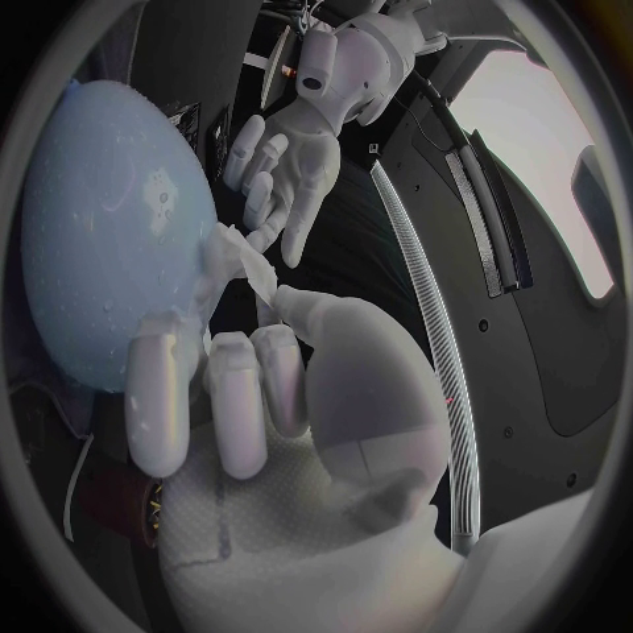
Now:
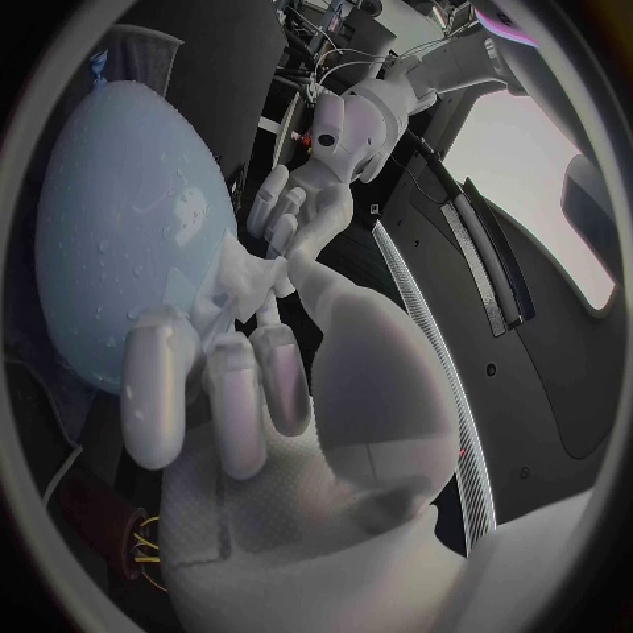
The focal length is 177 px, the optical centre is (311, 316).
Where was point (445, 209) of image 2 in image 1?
[449, 158]
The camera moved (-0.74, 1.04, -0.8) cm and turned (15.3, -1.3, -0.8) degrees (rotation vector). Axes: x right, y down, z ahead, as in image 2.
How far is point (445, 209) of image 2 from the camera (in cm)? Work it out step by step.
Same point in image 1: (449, 158)
Lens distortion: too large to triangulate
Depth by eye ~ 43.1 cm
